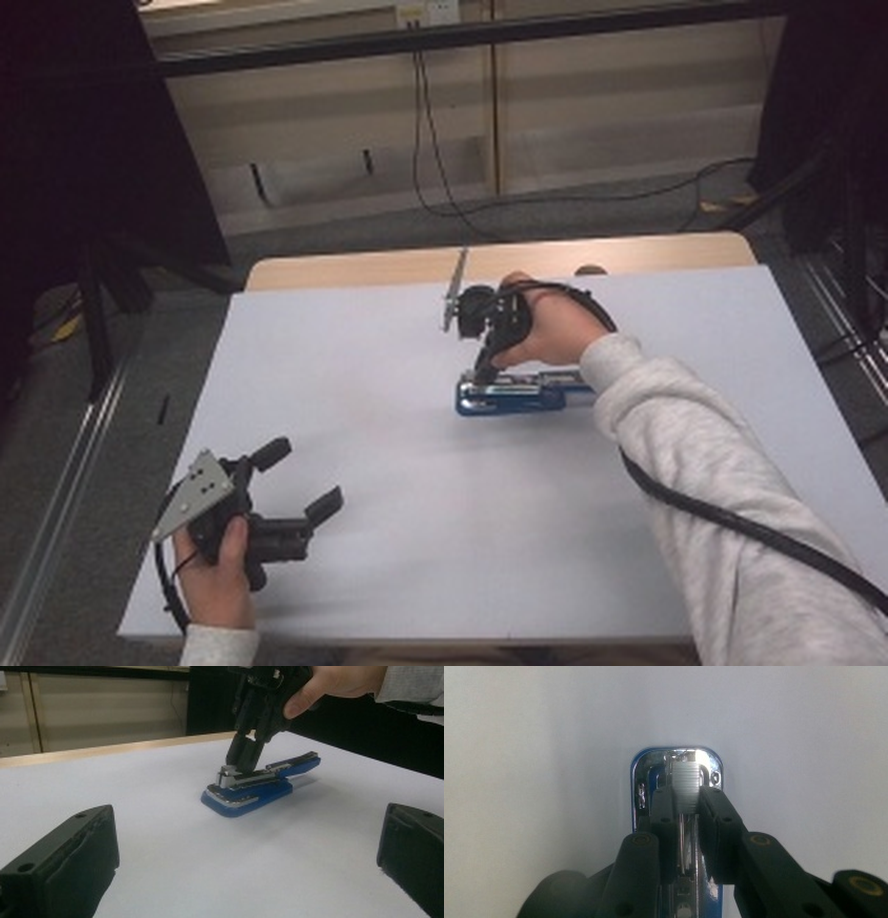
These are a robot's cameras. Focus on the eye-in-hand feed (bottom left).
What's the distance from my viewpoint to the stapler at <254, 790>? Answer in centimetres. 34.4 cm
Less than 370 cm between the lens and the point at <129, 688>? Yes
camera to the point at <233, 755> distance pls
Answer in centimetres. 32.2 cm
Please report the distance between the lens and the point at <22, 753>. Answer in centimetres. 128.8 cm
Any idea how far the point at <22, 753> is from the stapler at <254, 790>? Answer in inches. 54.1 in
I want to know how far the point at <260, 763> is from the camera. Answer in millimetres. 485 mm
